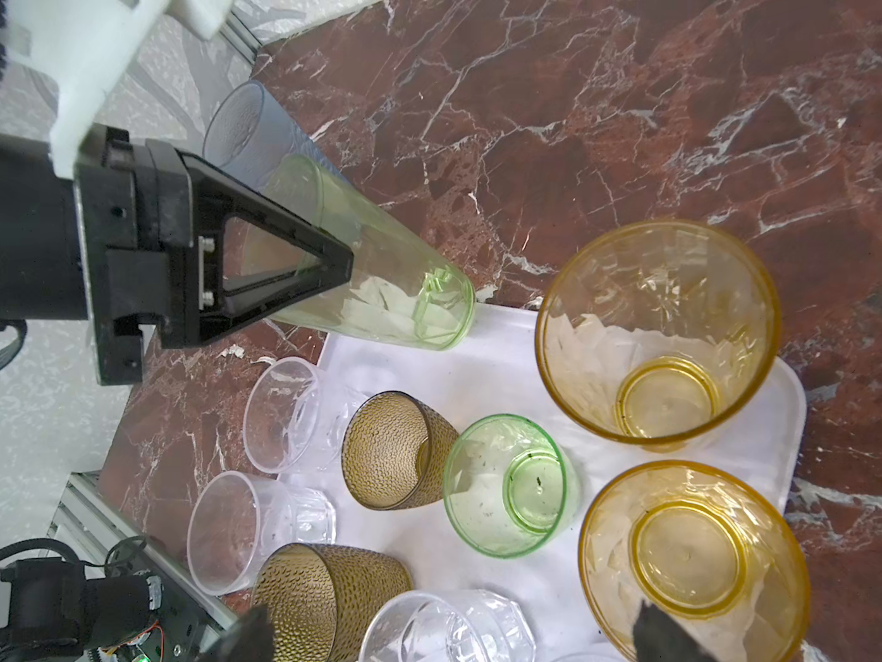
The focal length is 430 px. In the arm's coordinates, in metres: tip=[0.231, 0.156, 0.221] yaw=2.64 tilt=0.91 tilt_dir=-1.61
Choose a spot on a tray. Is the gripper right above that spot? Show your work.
Tray: at (475, 381)
Where the gripper would land: (583, 582)
Error right in the picture ≈ -0.097 m
Error up in the picture ≈ 0.131 m
Picture right, in the arm's axes = (cos(yaw), sin(yaw)) = (cos(2.64), sin(2.64)) = (-0.877, 0.481)
Picture up, in the arm's axes = (-sin(yaw), cos(yaw)) = (-0.481, -0.877)
Move = error right * picture right + error up * picture up = -0.097 * (-0.877, 0.481) + 0.131 * (-0.481, -0.877) = (0.022, -0.162) m
Target = tip + move = (0.231, 0.156) + (0.022, -0.162) = (0.253, -0.006) m
Length of the move = sqrt(0.022^2 + (-0.162)^2) = 0.163 m
Lined up (within 0.02 m)? 0.163 >= 0.02, so no
